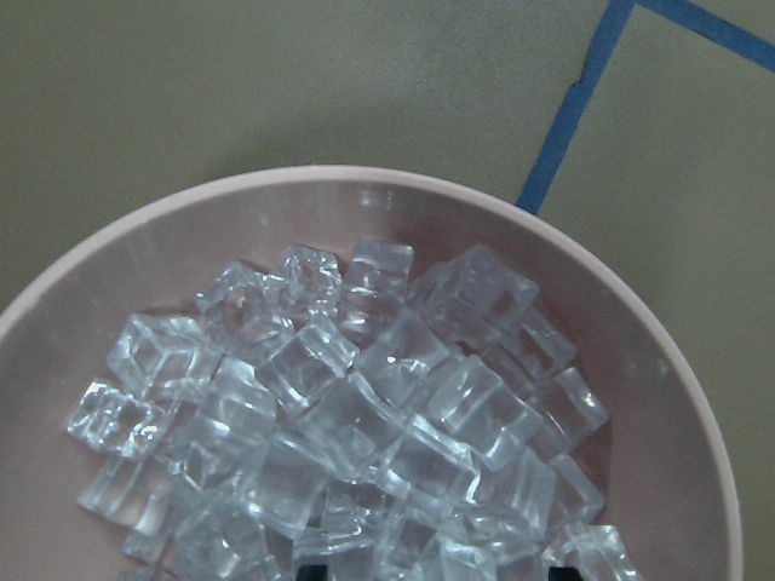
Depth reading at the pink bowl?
15.6 cm
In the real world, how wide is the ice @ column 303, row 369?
2.0 cm
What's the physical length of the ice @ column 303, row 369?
2.8 cm
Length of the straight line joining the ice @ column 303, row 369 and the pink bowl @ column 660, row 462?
10.7 cm
